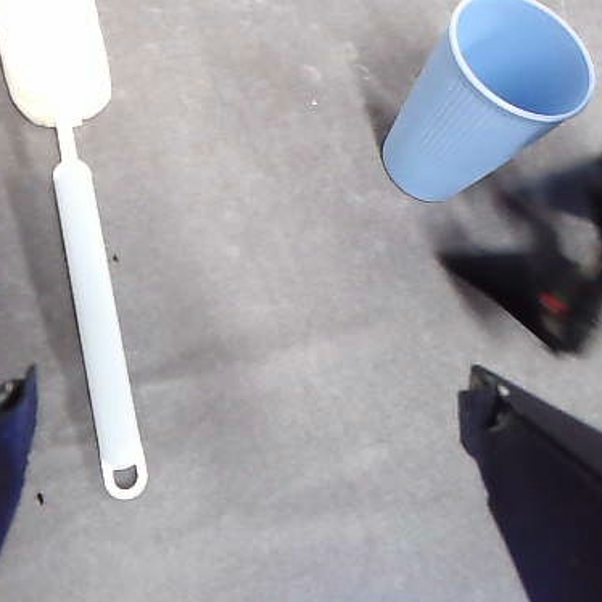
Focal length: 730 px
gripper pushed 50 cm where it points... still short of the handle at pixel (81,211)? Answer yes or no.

No

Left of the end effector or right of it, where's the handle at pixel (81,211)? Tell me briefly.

The answer is left.

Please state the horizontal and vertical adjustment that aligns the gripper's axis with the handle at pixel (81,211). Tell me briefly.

Shift 8.6 cm to the left and 4.0 cm down.

